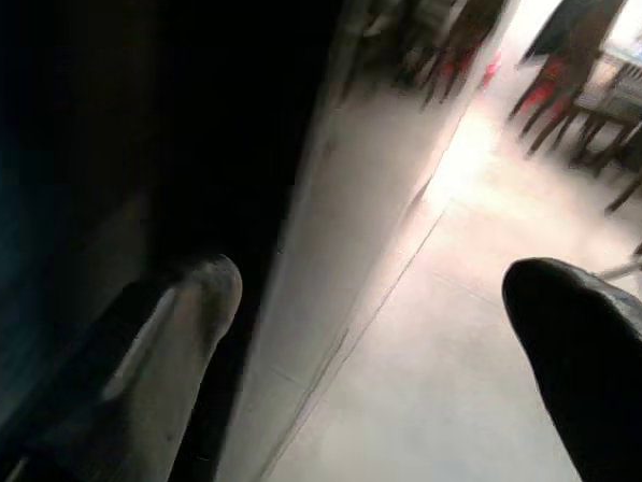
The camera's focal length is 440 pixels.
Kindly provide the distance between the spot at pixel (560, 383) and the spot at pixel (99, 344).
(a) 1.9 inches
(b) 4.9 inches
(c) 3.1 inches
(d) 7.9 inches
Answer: (c)
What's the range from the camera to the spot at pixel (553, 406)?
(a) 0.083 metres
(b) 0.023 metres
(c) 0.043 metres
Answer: (a)
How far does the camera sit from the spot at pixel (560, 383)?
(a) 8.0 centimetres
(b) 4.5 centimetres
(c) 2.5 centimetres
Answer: (a)
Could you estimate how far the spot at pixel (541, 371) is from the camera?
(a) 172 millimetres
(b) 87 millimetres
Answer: (b)
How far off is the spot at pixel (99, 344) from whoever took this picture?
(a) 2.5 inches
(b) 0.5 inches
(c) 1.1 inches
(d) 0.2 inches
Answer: (a)
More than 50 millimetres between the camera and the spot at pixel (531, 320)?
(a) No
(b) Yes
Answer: (b)
